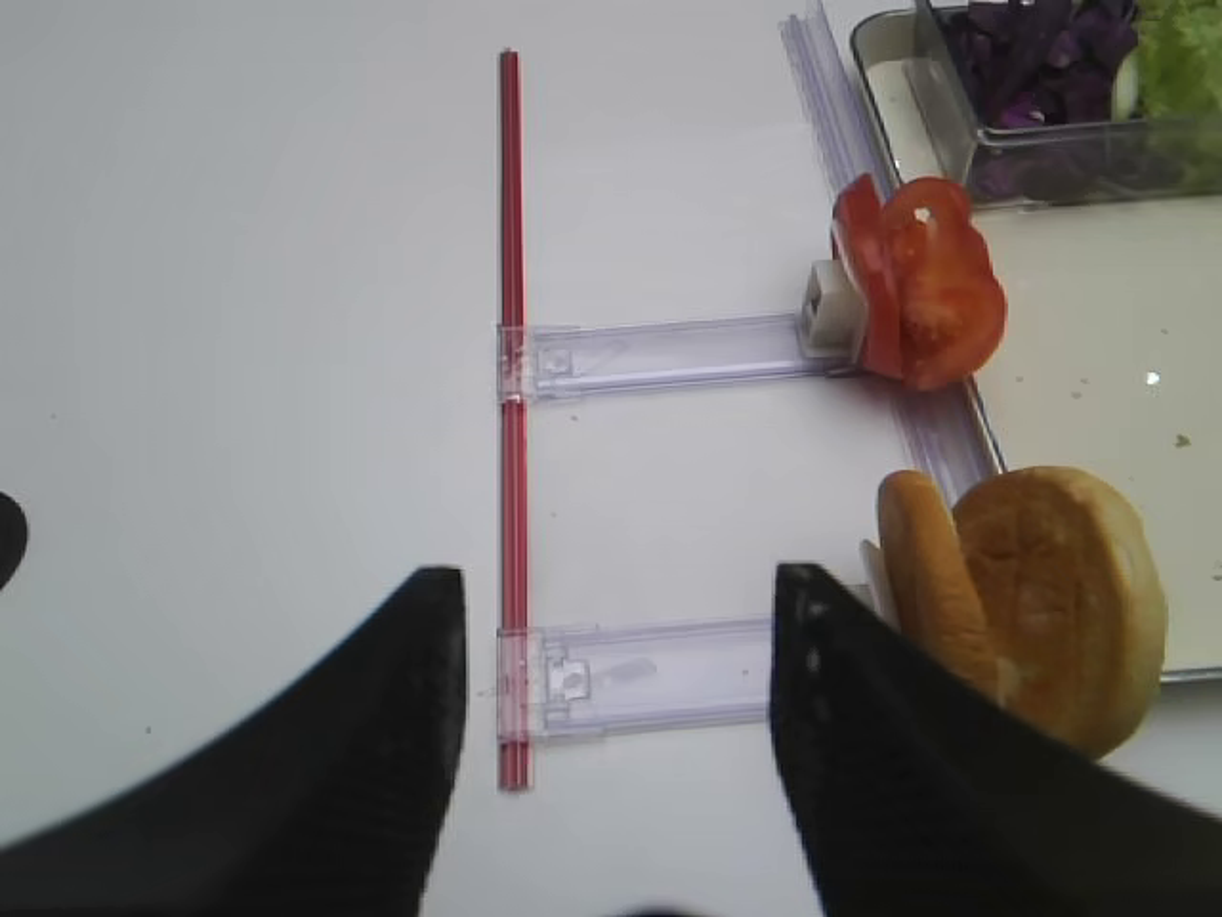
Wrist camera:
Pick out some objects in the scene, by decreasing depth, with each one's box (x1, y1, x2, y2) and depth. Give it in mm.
1. purple cabbage: [945, 0, 1138, 130], 450 mm
2. clear plastic container: [852, 0, 1222, 206], 430 mm
3. white cutting board: [867, 63, 1222, 671], 399 mm
4. black round object: [0, 493, 29, 588], 376 mm
5. red tomato: [832, 176, 903, 378], 368 mm
6. red tomato: [880, 178, 1006, 390], 363 mm
7. clear plastic container: [498, 617, 771, 741], 332 mm
8. red strip: [498, 50, 533, 791], 317 mm
9. bread bun: [953, 468, 1167, 757], 278 mm
10. bread bun: [876, 472, 999, 697], 248 mm

